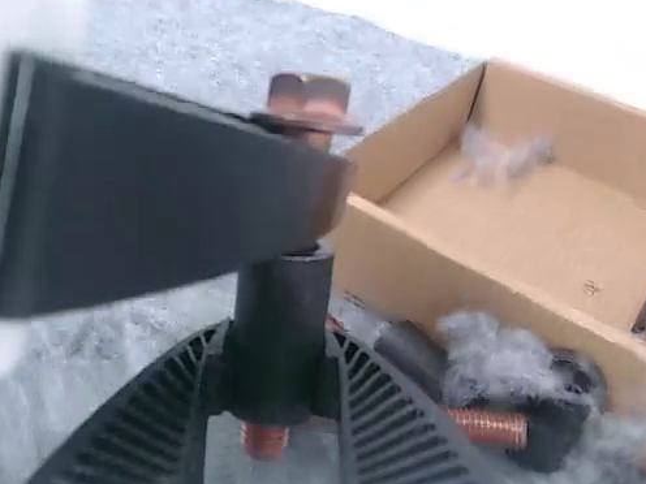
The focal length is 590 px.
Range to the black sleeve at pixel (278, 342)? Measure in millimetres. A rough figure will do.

110 mm

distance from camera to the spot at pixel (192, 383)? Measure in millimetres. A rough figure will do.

103 mm

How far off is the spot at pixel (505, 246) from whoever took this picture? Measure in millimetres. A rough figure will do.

250 mm

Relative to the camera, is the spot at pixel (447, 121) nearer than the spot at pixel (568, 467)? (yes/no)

No

